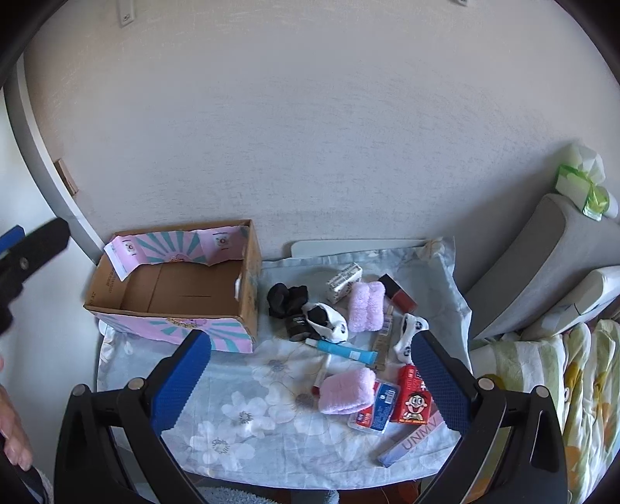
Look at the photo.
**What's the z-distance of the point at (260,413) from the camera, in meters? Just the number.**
0.229

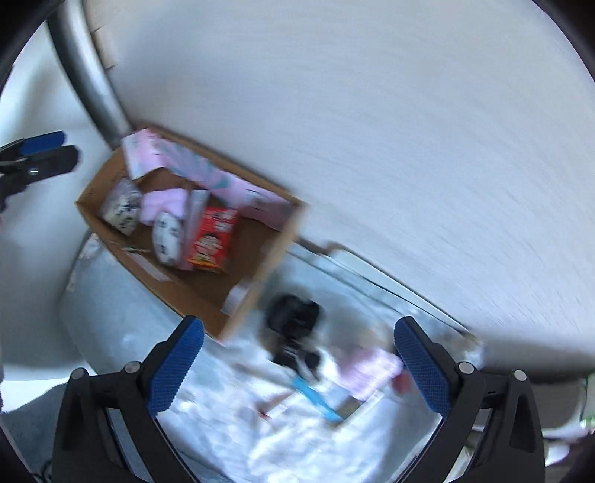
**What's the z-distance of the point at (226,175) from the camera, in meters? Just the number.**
0.231

